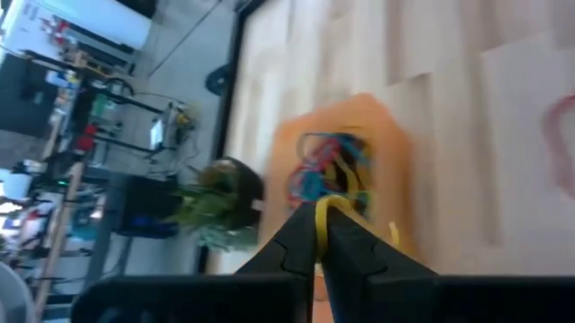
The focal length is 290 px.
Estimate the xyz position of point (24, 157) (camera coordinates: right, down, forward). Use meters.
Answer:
(-2.458, -0.062, 2.665)

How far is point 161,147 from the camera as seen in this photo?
312.8cm

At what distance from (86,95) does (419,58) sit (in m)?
3.38

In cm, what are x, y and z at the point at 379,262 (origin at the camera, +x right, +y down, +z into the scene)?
(1.9, 2.1, 6.3)

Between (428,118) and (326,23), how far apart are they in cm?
21.9

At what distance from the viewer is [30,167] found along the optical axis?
264.7 cm

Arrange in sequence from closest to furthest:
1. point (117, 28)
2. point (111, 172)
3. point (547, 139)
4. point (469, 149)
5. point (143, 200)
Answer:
1. point (547, 139)
2. point (469, 149)
3. point (143, 200)
4. point (111, 172)
5. point (117, 28)

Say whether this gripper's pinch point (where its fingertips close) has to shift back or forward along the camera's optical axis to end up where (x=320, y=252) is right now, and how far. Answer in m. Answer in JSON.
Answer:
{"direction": "back", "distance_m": 0.018}

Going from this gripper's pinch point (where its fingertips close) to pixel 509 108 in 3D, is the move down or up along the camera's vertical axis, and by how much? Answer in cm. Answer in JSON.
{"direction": "up", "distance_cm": 6.1}

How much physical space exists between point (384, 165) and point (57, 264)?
10.135 feet

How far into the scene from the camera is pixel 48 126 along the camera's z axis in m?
2.60

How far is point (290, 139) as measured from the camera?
31.9cm

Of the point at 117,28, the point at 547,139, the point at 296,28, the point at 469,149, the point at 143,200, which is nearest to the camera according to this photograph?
the point at 547,139

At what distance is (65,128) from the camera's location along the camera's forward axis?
2679mm

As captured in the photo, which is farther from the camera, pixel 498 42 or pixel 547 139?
pixel 498 42

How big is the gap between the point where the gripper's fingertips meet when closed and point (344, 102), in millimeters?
160

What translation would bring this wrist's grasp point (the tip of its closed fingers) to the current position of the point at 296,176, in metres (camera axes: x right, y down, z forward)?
(-0.003, -0.007, 0.181)

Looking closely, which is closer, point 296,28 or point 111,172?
point 296,28

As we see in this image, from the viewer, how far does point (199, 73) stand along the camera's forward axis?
3.04 metres

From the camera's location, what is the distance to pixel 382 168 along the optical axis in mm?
216

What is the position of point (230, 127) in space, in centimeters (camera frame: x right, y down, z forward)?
(-10.9, -6.7, 53.4)

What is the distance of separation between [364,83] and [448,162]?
0.13m

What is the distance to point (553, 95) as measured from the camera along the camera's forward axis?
0.640ft

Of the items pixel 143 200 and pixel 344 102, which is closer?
pixel 344 102

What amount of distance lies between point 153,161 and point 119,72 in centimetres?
206.0

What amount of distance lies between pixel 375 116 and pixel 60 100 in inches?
129.25

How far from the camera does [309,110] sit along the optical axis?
0.38m
